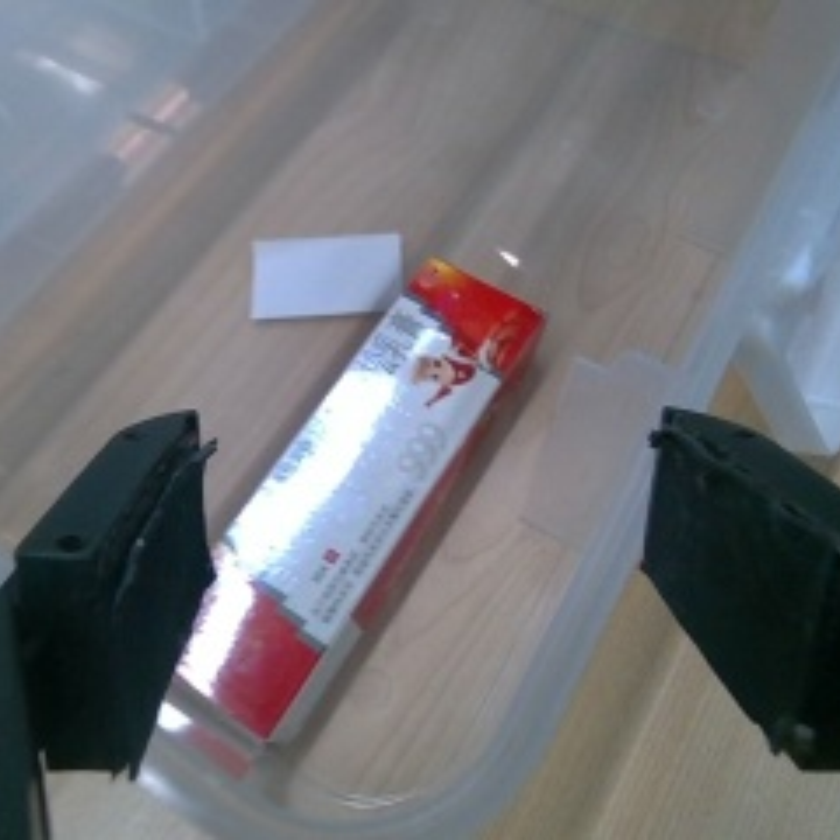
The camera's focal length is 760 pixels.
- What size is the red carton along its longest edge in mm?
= 139
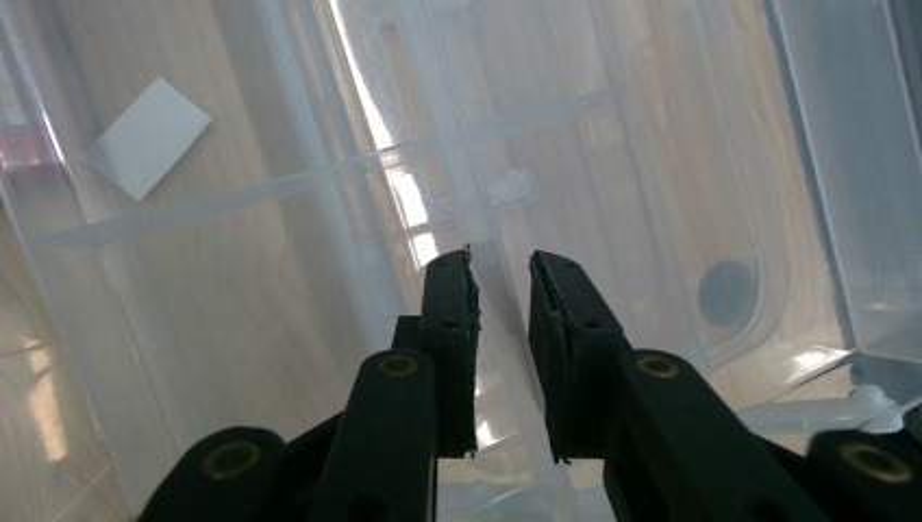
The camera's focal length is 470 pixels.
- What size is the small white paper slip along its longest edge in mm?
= 51
